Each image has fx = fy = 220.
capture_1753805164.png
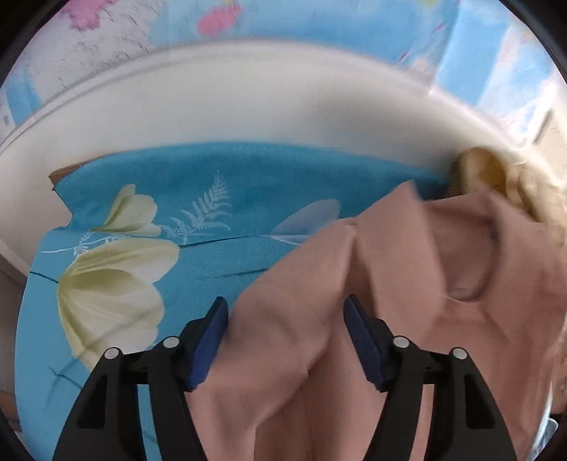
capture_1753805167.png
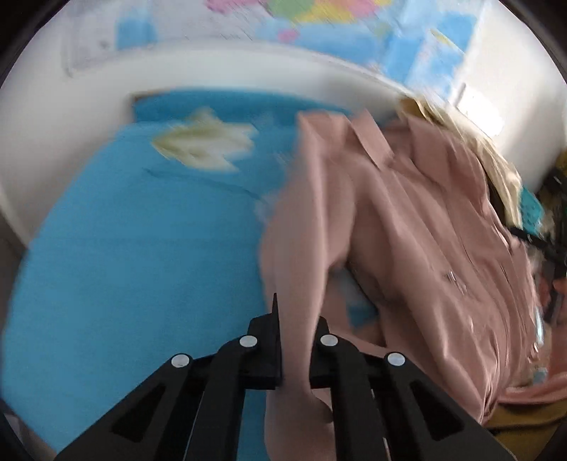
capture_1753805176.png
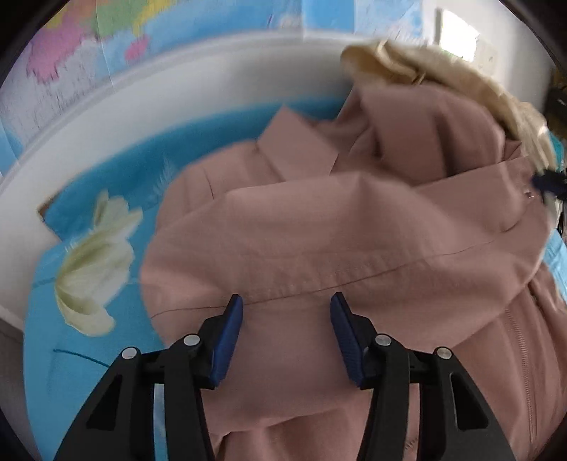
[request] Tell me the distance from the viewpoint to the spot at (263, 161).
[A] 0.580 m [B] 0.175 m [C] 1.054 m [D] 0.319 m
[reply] [B] 0.175 m
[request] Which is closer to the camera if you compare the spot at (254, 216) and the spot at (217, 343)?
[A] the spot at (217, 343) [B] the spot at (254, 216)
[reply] [A] the spot at (217, 343)
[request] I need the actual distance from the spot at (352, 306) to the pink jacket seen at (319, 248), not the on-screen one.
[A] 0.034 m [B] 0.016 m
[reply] [A] 0.034 m
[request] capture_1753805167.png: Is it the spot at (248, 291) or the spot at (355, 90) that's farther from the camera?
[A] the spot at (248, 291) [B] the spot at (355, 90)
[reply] [B] the spot at (355, 90)
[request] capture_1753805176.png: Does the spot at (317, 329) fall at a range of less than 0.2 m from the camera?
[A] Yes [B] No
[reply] [A] Yes
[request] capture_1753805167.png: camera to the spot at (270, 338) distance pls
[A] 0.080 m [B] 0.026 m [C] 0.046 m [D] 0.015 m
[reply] [A] 0.080 m
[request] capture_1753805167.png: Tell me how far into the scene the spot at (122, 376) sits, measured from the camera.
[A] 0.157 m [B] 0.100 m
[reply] [B] 0.100 m
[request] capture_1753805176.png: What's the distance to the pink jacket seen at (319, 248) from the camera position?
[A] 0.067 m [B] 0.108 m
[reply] [B] 0.108 m
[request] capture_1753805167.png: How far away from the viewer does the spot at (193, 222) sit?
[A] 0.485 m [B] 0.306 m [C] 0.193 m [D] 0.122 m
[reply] [C] 0.193 m
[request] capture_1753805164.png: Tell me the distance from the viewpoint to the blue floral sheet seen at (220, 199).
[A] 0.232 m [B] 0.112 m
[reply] [A] 0.232 m
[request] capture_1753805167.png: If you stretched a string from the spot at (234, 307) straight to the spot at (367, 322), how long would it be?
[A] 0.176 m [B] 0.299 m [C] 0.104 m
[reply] [C] 0.104 m
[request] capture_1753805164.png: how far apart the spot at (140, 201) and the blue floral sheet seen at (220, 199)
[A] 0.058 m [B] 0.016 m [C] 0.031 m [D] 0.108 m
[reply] [D] 0.108 m
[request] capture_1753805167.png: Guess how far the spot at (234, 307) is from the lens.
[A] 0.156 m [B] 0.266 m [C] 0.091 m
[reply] [A] 0.156 m
